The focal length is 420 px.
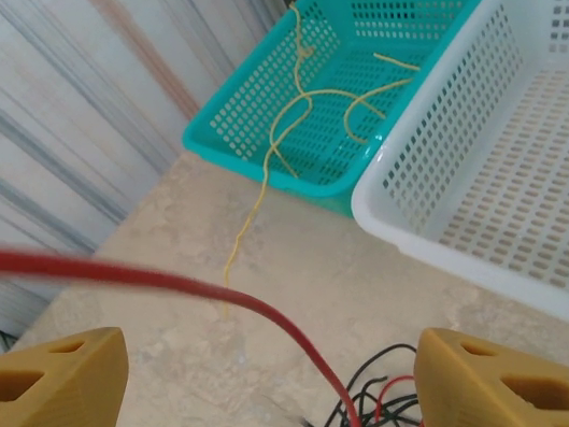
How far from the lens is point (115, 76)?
64.3cm

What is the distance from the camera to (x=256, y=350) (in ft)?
1.447

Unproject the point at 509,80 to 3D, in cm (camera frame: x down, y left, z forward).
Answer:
(-14.7, -24.7, 46.6)

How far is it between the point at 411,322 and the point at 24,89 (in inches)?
22.51

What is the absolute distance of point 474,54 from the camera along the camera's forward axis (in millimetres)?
424

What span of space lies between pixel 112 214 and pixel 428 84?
0.551 meters

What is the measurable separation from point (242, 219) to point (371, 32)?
344 mm

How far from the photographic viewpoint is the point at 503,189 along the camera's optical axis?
0.416 meters

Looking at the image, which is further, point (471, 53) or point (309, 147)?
point (309, 147)

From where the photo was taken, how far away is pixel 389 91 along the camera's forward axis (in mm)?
563

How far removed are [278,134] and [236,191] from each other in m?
0.104

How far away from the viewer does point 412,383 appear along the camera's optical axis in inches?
14.33

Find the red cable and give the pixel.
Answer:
(254,304)

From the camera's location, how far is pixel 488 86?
1.463ft

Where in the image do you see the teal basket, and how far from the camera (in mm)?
(240,122), 574 mm

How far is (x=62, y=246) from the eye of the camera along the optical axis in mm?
676

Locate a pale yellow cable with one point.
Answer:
[298,112]

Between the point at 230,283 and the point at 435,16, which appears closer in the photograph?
the point at 230,283

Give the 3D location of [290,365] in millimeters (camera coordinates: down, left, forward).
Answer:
(146, -6, 417)

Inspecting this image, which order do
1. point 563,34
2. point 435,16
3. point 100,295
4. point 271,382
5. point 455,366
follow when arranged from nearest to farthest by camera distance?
1. point 455,366
2. point 271,382
3. point 563,34
4. point 435,16
5. point 100,295
